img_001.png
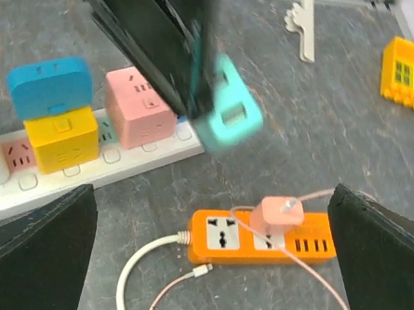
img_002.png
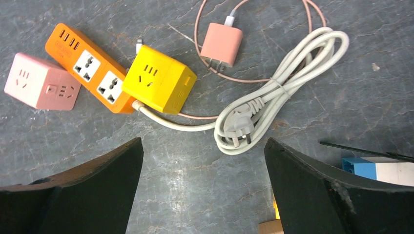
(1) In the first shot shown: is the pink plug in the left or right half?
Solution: Right.
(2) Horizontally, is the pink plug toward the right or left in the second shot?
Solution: Left.
